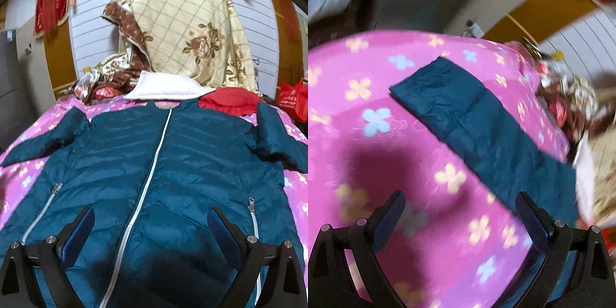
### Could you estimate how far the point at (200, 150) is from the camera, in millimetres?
306 mm

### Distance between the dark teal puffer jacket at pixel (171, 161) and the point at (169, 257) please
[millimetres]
176 mm

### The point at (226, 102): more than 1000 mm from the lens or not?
No

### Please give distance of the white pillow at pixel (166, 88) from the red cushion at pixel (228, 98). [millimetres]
297 mm

